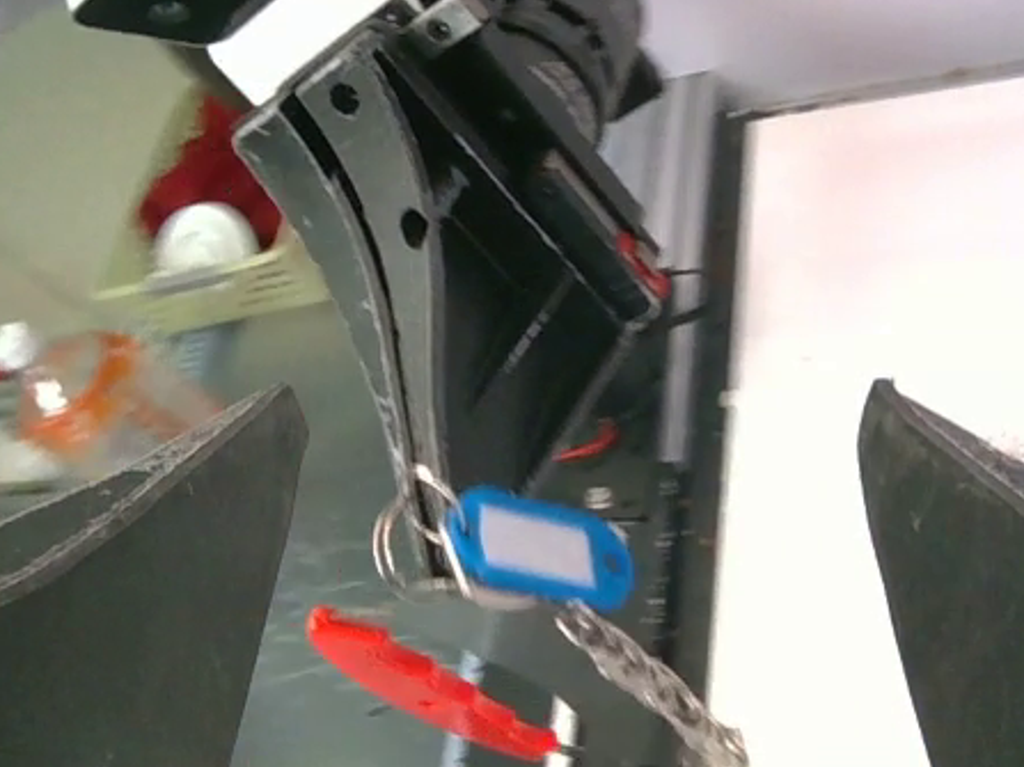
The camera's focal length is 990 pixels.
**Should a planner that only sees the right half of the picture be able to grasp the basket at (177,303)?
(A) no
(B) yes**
(A) no

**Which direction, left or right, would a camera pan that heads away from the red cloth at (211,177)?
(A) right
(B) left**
(A) right

